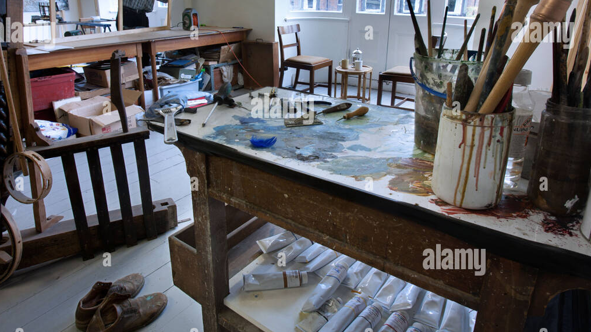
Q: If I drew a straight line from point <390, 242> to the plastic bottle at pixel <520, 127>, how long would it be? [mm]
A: 268 millimeters
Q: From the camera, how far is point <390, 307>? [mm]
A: 938 millimeters
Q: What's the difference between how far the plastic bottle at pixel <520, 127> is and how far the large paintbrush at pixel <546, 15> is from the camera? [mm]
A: 168 millimeters
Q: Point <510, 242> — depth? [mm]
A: 527 millimeters
